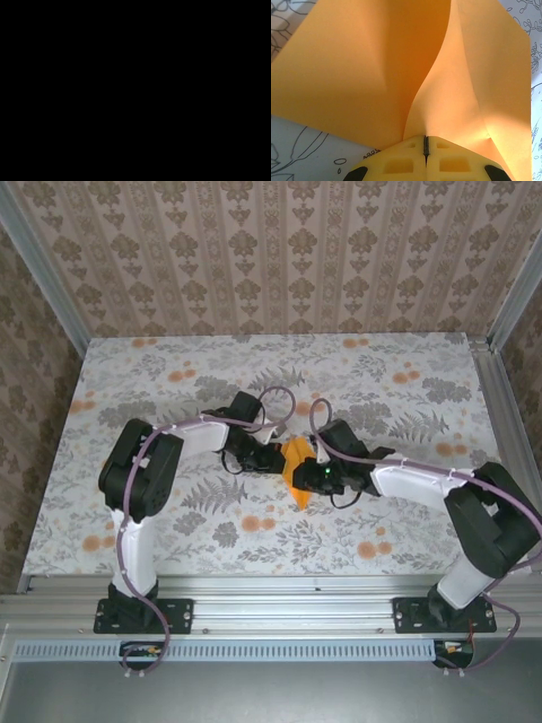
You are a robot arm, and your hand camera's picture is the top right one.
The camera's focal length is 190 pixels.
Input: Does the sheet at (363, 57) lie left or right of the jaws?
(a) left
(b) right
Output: a
